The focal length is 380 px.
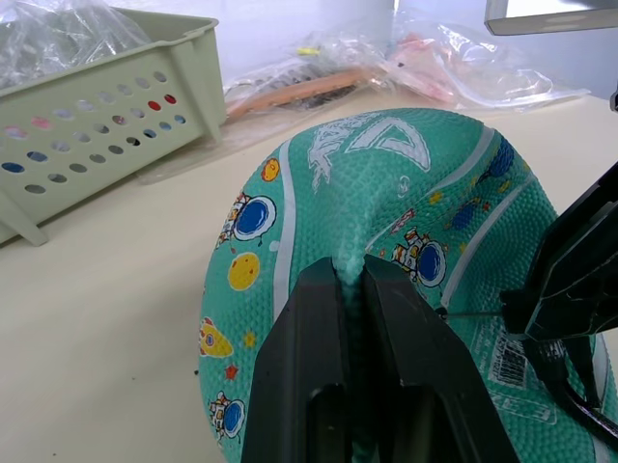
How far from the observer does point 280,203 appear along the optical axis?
5.01 inches

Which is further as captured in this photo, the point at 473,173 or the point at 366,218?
the point at 473,173

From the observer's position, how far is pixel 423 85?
0.488m

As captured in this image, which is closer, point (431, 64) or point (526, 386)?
point (526, 386)

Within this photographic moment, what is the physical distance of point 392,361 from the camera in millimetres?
60

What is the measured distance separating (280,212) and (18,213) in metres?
0.239

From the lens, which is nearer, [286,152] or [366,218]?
[366,218]

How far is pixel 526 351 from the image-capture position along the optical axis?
155mm

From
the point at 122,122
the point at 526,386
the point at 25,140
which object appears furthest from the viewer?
the point at 122,122

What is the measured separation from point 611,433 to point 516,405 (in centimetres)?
3.2

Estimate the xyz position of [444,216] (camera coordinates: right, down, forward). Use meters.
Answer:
(0.053, -0.007, 0.146)

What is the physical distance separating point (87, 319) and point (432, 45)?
0.572 metres

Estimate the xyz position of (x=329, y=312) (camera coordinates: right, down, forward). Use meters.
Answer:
(0.004, 0.014, 0.069)

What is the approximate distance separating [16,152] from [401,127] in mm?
263

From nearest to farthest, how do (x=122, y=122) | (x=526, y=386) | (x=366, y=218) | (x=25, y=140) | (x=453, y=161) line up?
1. (x=366, y=218)
2. (x=453, y=161)
3. (x=526, y=386)
4. (x=25, y=140)
5. (x=122, y=122)

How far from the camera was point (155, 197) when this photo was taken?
1.123 feet

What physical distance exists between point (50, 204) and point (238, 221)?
0.724 ft

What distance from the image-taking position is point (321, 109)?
47.8 cm

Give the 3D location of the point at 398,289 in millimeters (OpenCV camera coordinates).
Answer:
(18, 11, 74)

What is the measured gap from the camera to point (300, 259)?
110mm

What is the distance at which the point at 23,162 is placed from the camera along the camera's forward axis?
259 millimetres

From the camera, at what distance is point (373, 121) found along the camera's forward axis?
0.126 m

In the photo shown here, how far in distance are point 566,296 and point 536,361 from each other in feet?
0.140
